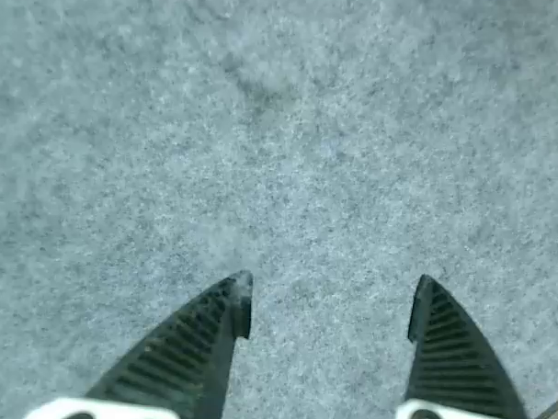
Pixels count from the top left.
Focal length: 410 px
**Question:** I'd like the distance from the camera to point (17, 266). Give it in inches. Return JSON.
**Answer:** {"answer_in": 6.0}

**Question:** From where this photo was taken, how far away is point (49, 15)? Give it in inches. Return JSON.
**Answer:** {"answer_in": 5.9}

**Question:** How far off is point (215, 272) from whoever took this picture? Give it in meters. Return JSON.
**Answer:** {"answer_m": 0.167}

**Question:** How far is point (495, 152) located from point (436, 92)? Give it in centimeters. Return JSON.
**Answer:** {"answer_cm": 4.1}

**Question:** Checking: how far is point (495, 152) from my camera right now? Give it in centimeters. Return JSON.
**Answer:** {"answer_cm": 19.1}

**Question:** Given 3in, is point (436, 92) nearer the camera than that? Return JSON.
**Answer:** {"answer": false}

